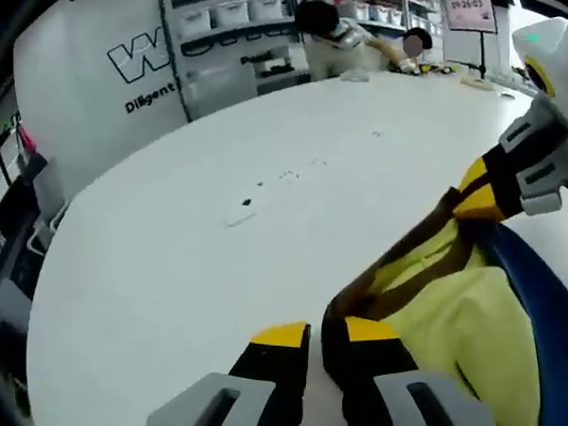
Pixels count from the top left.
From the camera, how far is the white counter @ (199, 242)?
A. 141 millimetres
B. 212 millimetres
B
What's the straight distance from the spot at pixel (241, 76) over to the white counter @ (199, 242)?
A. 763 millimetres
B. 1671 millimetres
B
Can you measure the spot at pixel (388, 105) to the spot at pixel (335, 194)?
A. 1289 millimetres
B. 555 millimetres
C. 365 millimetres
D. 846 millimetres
C
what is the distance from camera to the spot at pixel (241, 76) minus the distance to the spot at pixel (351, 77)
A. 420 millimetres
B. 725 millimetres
B
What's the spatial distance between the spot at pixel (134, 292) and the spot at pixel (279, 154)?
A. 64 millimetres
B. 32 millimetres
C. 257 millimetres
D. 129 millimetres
C
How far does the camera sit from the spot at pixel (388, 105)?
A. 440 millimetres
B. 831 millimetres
A
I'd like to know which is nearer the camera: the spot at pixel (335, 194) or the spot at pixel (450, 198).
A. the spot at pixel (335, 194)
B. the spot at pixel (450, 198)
B
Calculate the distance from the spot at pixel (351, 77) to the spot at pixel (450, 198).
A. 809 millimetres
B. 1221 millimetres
A
